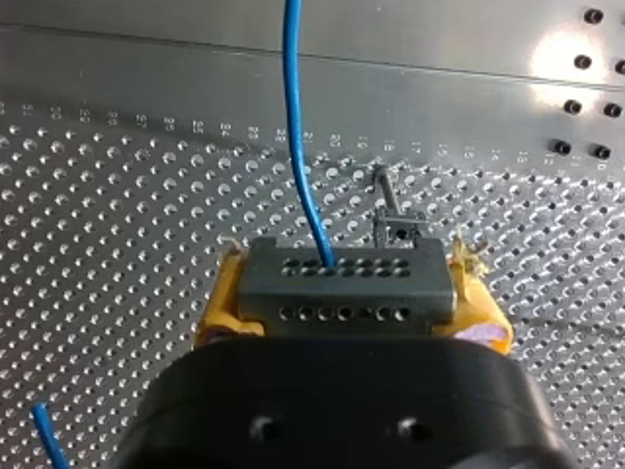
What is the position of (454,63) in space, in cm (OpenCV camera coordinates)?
(9.8, -11.9, 40.4)

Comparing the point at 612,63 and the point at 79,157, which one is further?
the point at 79,157

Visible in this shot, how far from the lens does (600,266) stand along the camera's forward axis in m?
0.460

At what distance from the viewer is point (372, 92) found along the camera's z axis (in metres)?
0.413

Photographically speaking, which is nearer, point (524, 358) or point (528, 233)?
point (528, 233)

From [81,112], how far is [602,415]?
1.646ft

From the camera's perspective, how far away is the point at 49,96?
423 mm

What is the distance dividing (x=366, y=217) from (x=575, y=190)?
0.160 meters

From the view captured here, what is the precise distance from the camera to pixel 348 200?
0.446m

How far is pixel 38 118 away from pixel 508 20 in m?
0.335

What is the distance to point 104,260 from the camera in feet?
1.552

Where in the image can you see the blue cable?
(297, 118)

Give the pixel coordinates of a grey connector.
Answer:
(305, 284)

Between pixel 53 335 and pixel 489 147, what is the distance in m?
0.383

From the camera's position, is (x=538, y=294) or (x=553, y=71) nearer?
(x=553, y=71)

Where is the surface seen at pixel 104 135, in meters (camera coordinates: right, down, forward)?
(-0.150, -0.071, 0.433)

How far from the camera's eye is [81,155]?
44.0cm

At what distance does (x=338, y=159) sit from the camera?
0.433 meters

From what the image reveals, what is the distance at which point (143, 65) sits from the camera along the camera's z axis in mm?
413
